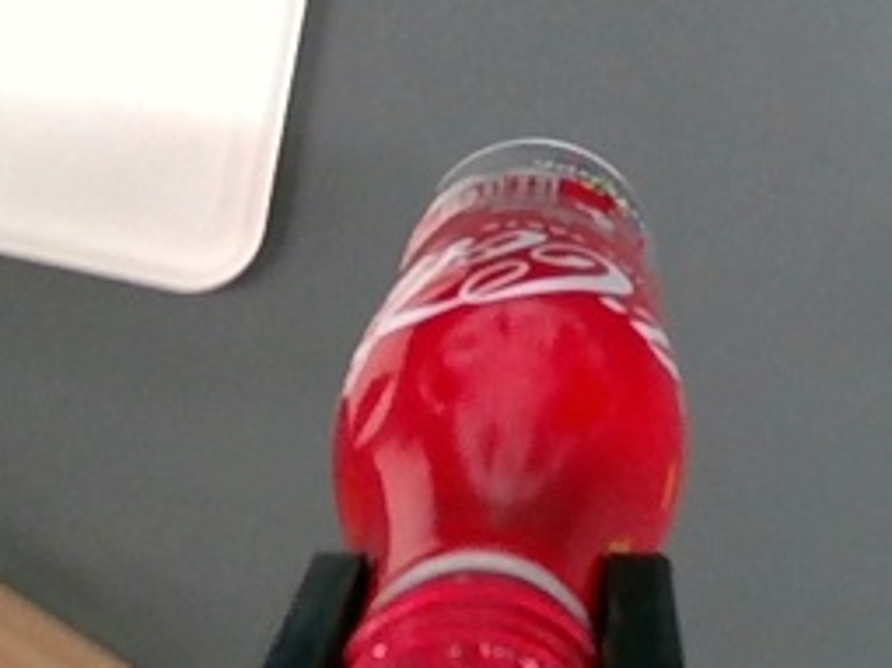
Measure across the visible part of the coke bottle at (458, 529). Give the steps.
True size ~ 4.0 cm
Endpoints: (344, 525), (662, 537)
Size in pixels = sqrt((662 - 344)**2 + (537 - 525)**2) = 318 px
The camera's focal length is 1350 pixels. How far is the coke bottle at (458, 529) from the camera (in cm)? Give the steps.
Distance = focal length * true size / size in pixels = 1350 * 4.0 / 318 = 17.0 cm
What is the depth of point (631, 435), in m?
0.173
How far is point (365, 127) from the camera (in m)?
0.580
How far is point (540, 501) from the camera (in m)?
0.158
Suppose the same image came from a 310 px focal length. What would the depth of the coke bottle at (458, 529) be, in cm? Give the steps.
Distance = focal length * true size / size in pixels = 310 * 4.0 / 318 = 3.9 cm
